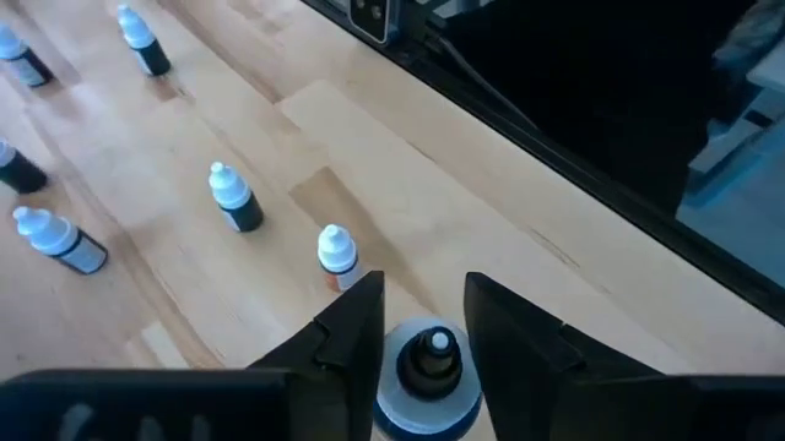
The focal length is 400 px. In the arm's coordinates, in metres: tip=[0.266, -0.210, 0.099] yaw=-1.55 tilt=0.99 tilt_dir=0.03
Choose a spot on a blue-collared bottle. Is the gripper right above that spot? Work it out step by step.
Blue-collared bottle: at (426, 370)
Where the gripper would land: (423, 387)
Error right in the image ≈ -0.003 m
Error up in the image ≈ -0.021 m (as if seen from straight overhead; perspective puts the point's pixel above the landing spot)
Image right, in the arm's axes = (cos(yaw), sin(yaw)) = (cos(-1.55), sin(-1.55)) = (0.021, -1.000)
Image up, in the arm's axes = (-sin(yaw), cos(yaw)) = (1.000, 0.021)
Move = error right * image right + error up * image up = -0.003 * (0.021, -1.000) + (-0.021) * (1.000, 0.021) = (-0.021, 0.003) m
Goal = tip + move = (0.266, -0.210) + (-0.021, 0.003) = (0.245, -0.207) m
Length of the move = sqrt((-0.021)^2 + 0.003^2) = 0.021 m
Lined up (within 0.02 m)? 0.021 >= 0.02, so no
